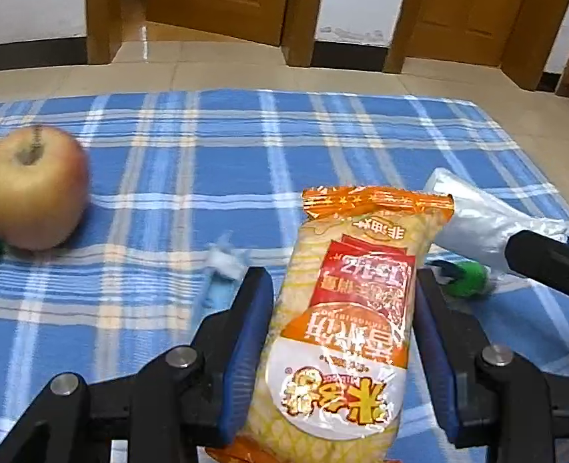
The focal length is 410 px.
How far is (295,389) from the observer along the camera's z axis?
9.0cm

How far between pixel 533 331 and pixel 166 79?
1.566 meters

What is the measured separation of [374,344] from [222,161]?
214 millimetres

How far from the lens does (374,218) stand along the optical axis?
12.1 centimetres

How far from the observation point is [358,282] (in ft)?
0.348

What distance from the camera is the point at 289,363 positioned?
9.4 cm

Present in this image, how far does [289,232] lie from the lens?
0.244 metres

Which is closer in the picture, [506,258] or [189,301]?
[506,258]

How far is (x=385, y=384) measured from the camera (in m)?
0.090

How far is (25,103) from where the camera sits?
31.3cm

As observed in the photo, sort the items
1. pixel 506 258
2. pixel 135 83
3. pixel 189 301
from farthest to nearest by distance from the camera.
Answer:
pixel 135 83
pixel 189 301
pixel 506 258

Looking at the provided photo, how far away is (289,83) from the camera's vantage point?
61.48 inches

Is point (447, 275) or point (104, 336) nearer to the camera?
point (104, 336)

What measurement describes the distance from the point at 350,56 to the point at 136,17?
48.06 inches

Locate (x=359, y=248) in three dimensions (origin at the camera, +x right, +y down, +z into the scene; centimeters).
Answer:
(2.1, 0.5, 11.3)

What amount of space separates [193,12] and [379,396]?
2.087m

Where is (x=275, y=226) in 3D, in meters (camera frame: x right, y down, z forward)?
(-0.005, -0.003, 0.246)

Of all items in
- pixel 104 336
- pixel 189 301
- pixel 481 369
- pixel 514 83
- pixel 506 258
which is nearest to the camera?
pixel 481 369

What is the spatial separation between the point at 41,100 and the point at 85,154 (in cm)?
17.3

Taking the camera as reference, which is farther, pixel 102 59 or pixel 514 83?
pixel 514 83

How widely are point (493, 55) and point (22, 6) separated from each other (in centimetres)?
246.5

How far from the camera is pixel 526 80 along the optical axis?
1888 mm

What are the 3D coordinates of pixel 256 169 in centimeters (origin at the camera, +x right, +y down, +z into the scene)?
(-2.0, -4.3, 28.2)
